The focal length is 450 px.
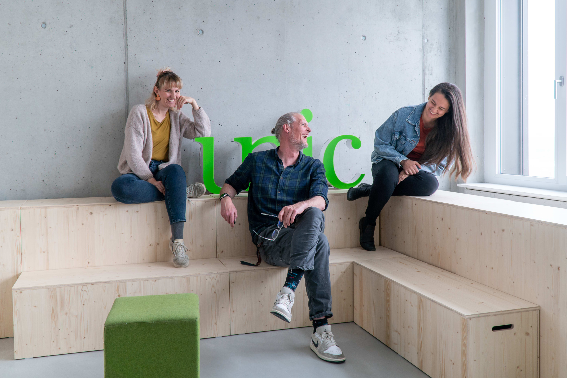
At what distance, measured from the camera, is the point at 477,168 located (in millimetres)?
3650

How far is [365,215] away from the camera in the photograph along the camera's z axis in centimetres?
324

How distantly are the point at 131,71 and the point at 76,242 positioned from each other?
4.24 feet

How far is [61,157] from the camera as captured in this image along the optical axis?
3170 mm

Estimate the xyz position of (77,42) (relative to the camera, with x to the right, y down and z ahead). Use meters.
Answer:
(-1.45, -1.03, 3.14)

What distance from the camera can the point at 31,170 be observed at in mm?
3111

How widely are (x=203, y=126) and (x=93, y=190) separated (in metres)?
0.93

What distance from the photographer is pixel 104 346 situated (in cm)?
173

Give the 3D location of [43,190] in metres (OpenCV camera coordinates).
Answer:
(-1.69, 0.01, 3.15)

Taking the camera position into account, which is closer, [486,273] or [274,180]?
[486,273]

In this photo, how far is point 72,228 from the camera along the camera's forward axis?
2768mm

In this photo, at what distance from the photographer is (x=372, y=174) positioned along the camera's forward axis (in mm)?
3197

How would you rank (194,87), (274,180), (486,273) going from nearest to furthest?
(486,273) < (274,180) < (194,87)

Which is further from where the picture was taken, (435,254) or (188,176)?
(188,176)

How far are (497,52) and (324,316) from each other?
2969 mm

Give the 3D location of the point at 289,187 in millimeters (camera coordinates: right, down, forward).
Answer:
(40, -11, 2777)

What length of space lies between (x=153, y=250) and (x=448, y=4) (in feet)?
10.9

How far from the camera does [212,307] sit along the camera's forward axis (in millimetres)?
2631

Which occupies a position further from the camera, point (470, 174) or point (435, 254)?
point (470, 174)

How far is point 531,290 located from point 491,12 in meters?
2.84

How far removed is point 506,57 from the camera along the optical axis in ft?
12.8

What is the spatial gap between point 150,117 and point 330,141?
1383 millimetres

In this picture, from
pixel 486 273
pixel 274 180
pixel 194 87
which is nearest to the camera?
pixel 486 273
